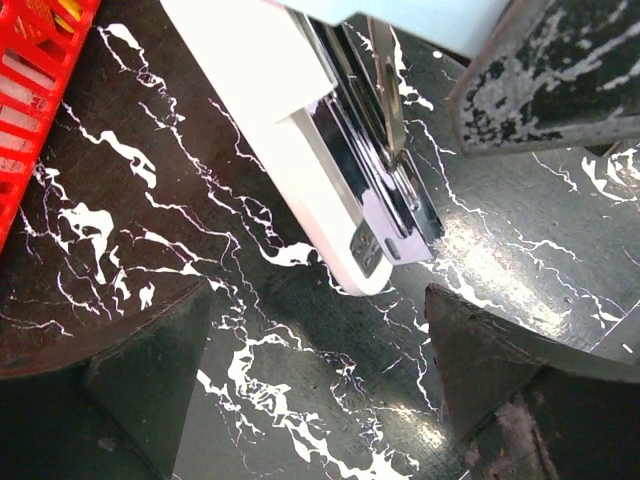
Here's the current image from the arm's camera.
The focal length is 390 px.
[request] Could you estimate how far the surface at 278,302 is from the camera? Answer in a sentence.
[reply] Along the camera's viewing axis, the surface at 278,302 is 25.4cm out.
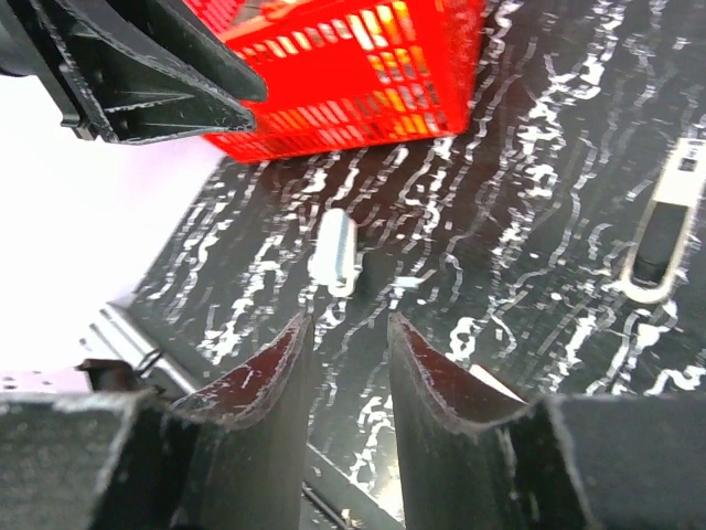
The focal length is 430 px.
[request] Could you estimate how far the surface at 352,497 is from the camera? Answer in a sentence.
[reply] Along the camera's viewing axis, the surface at 352,497 is 43.2cm out.
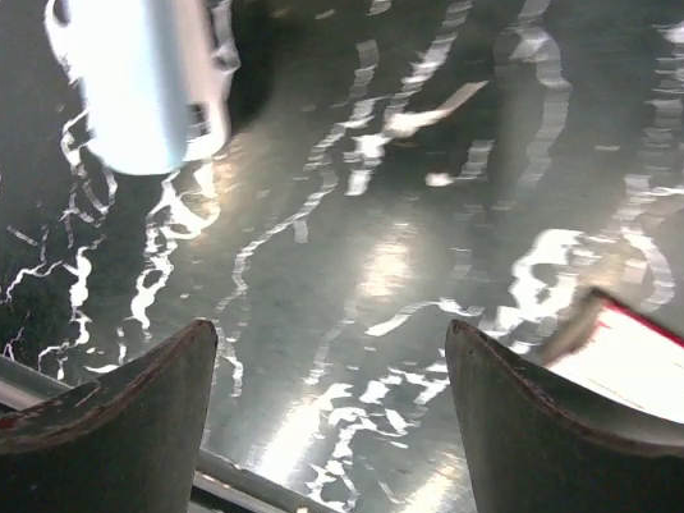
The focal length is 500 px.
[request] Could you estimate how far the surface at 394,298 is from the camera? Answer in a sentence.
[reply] Along the camera's viewing axis, the surface at 394,298 is 22.8cm out.
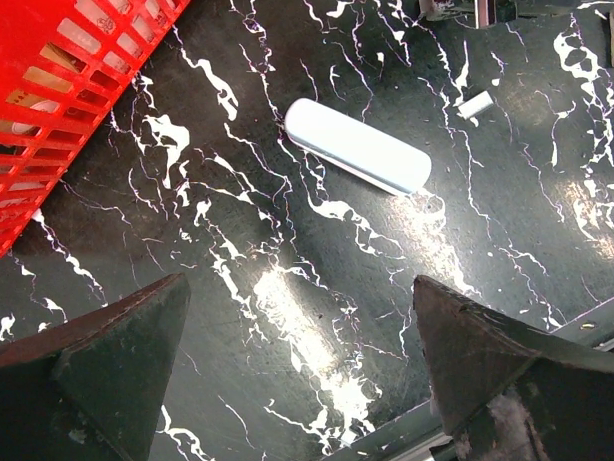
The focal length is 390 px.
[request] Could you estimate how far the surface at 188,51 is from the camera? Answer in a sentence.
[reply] Along the camera's viewing axis, the surface at 188,51 is 30.0cm out.
